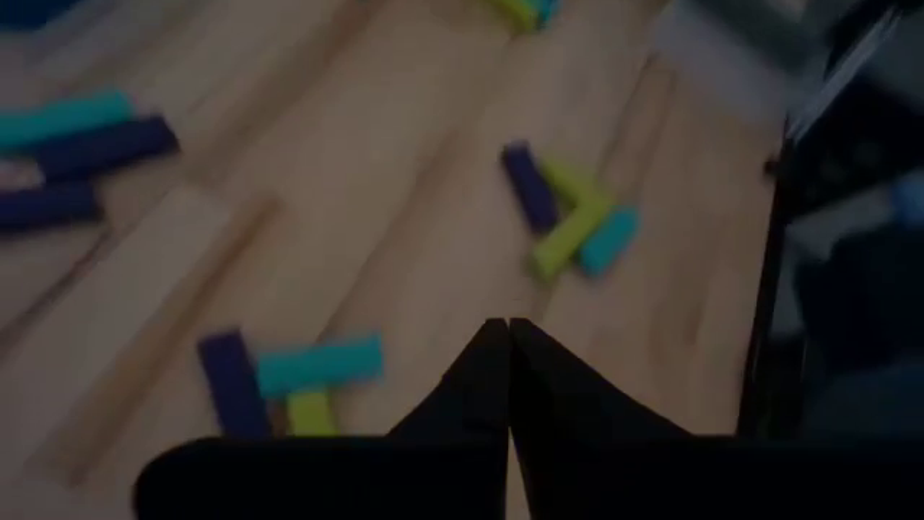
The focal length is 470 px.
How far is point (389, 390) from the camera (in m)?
0.313
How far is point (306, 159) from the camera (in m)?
0.351
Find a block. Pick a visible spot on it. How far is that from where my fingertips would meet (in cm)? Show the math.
Where the fingertips would meet: pixel (508, 346), depth ≈ 11.0 cm
Block: pixel (309, 369), depth ≈ 28.8 cm
Ahead = object depth - fingertip depth = 28.8 - 11.0 = 17.8 cm
Right of the fingertips ≈ -10.6 cm
Down from the fingertips ≈ 4.6 cm
Straight-line distance = √(ahead² + right² + down²) = √(17.8² + (-10.6)² + 4.6²) = 21.2 cm
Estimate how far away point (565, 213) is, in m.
0.409
